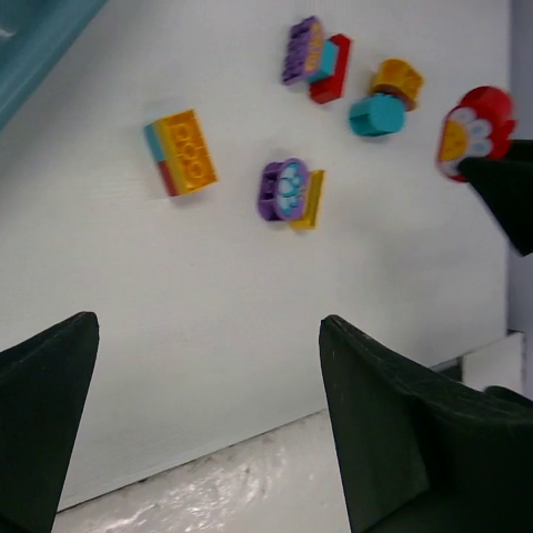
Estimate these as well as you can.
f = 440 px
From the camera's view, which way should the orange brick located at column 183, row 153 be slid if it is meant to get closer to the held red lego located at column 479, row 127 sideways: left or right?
Right
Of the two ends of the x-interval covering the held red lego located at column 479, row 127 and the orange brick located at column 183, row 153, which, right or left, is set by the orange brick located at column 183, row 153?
Left
